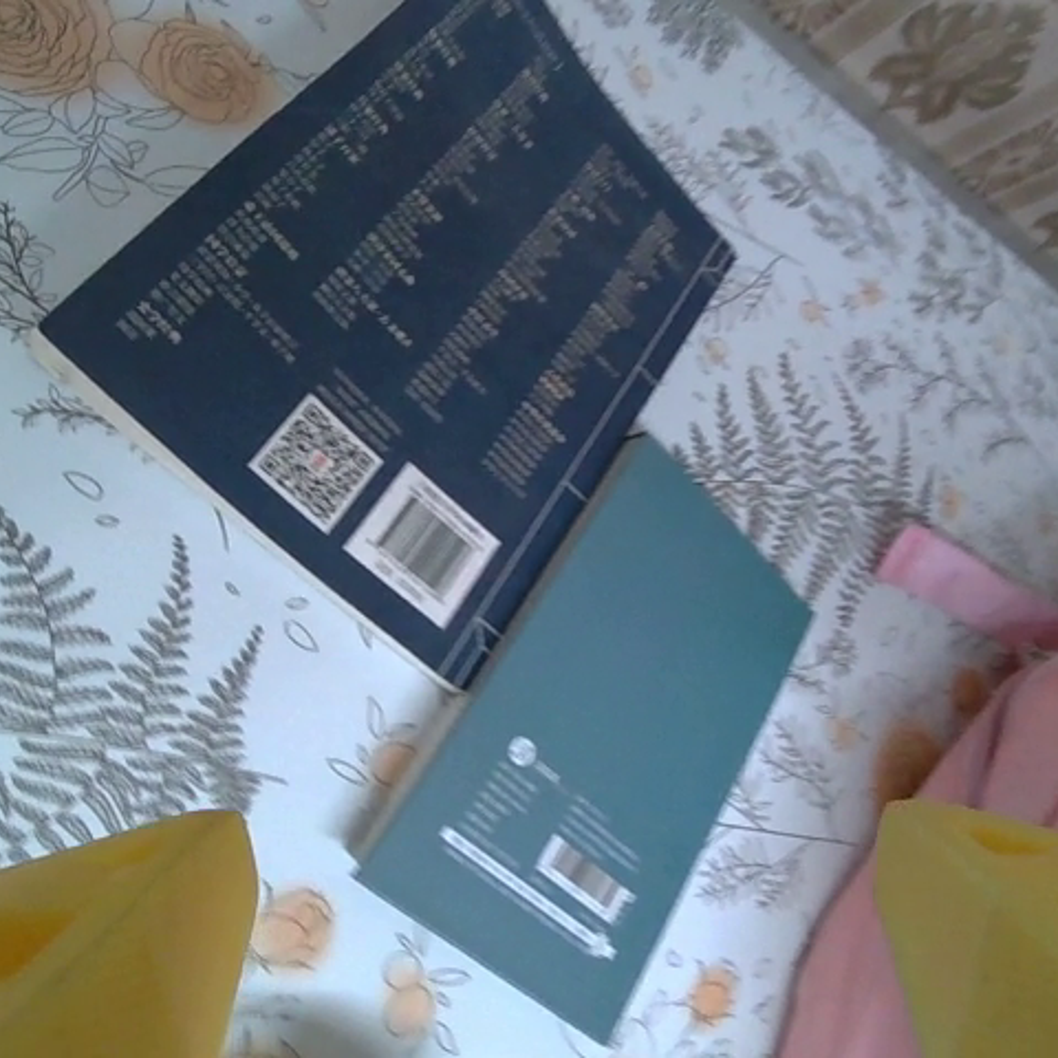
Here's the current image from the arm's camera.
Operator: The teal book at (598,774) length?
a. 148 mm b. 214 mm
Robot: a
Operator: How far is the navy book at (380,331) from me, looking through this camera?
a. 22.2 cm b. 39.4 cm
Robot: a
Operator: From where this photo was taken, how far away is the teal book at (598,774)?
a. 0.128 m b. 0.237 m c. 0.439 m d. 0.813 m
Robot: b
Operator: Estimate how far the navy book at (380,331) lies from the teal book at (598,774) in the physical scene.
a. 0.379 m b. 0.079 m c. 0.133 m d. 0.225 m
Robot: c
